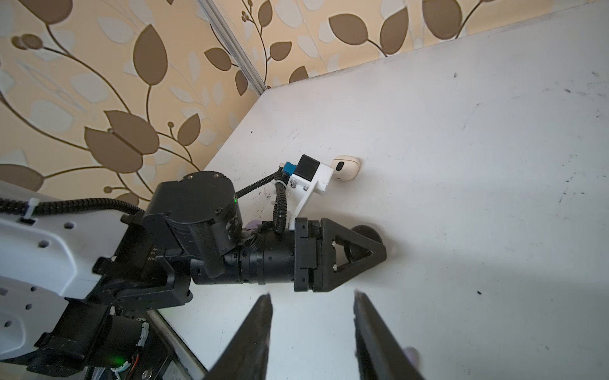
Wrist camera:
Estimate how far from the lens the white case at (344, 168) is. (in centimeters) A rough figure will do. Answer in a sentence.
The z-distance from the camera to the white case at (344, 168) is 37 cm.

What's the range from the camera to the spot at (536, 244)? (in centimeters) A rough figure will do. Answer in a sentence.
The depth of the spot at (536, 244) is 21 cm.

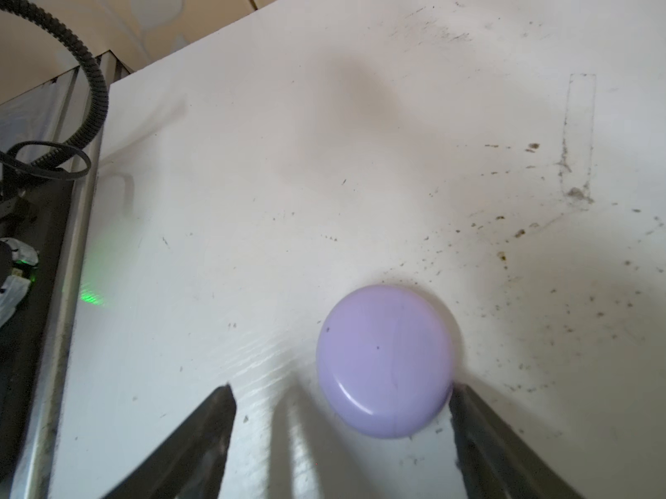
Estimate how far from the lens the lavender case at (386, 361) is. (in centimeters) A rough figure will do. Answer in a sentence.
The z-distance from the camera to the lavender case at (386, 361) is 10 cm.

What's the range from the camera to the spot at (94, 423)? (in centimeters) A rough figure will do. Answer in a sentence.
The depth of the spot at (94, 423) is 14 cm.

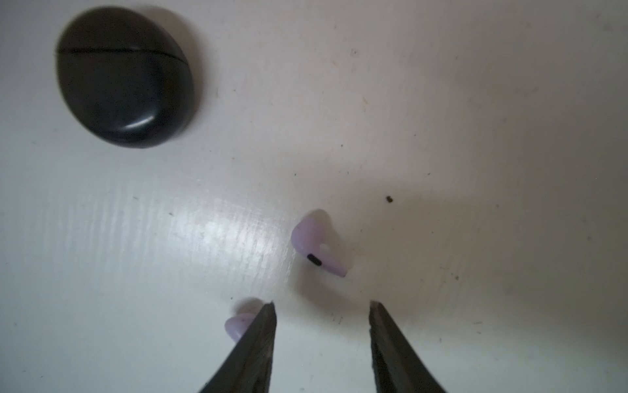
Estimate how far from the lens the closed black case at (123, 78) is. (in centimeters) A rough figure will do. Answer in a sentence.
The z-distance from the camera to the closed black case at (123, 78) is 8 cm.

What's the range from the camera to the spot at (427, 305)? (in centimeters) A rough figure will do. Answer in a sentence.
The depth of the spot at (427, 305) is 11 cm.

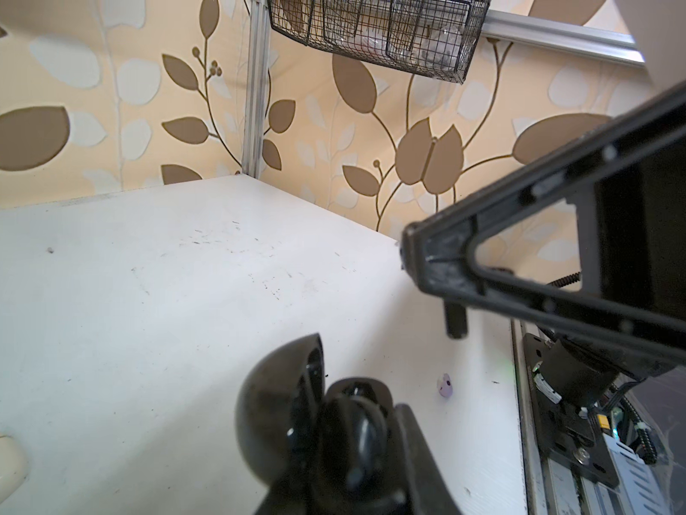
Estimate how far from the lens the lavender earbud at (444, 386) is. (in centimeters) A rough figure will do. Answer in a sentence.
The z-distance from the camera to the lavender earbud at (444, 386) is 31 cm.

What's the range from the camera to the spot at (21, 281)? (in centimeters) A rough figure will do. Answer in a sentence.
The depth of the spot at (21, 281) is 33 cm.

